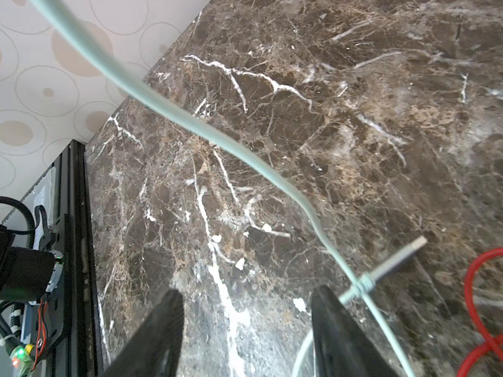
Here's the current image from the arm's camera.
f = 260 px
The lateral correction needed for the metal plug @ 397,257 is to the right.
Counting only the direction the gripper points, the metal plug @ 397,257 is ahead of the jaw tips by 6.4 cm.
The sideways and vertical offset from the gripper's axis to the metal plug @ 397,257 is 10.4 cm right and 5.0 cm down.
